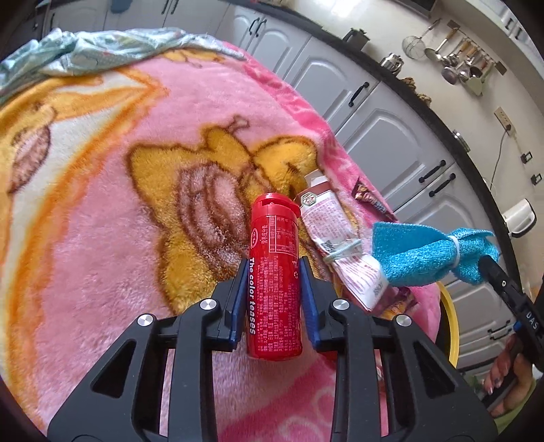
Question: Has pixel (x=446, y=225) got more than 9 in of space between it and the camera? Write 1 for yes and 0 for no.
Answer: 1

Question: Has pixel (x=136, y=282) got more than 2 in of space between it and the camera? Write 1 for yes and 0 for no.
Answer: 1

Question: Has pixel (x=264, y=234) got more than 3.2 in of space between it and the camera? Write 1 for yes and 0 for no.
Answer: 1

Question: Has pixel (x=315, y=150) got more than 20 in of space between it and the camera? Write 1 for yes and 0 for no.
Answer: 0

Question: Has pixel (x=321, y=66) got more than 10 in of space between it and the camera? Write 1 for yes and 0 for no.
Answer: 1

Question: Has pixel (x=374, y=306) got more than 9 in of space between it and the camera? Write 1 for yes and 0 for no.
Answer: 0

